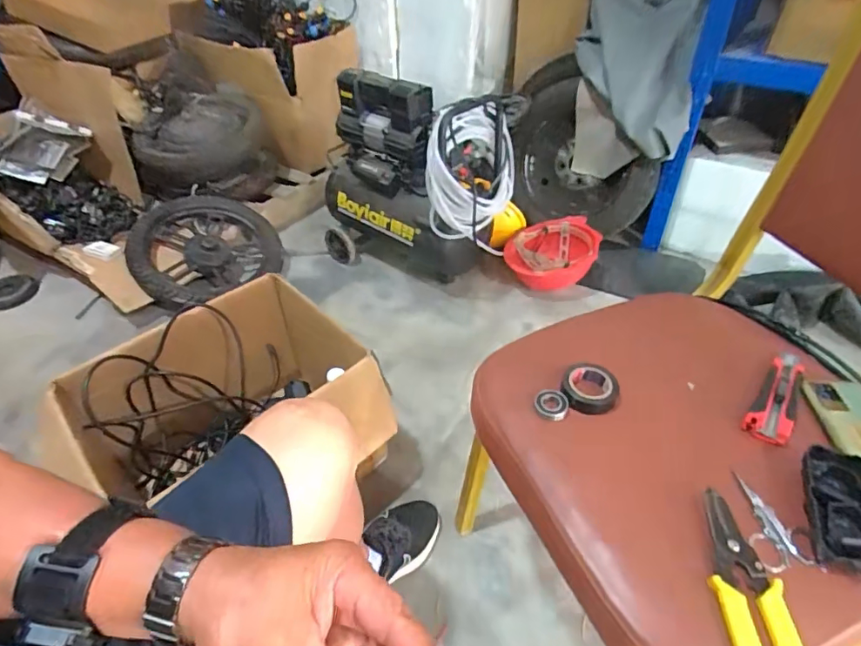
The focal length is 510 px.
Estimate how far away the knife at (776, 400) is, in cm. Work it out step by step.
Edge pixels: (797, 357), (756, 438)
Actual size across the view ≈ 9.5 cm
Size in the image = √((797 − 756)² + (438 − 357)²) = 91 px
Distance = focal length × actual size / size in the image = 510 × 9.5 / 91 = 53.2 cm
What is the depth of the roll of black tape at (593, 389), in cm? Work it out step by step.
Edge pixels: (561, 389), (619, 389)
Actual size across the view ≈ 6.2 cm
Size in the image = 619 − 561 = 58 px
Distance = focal length × actual size / size in the image = 510 × 6.2 / 58 = 54.5 cm
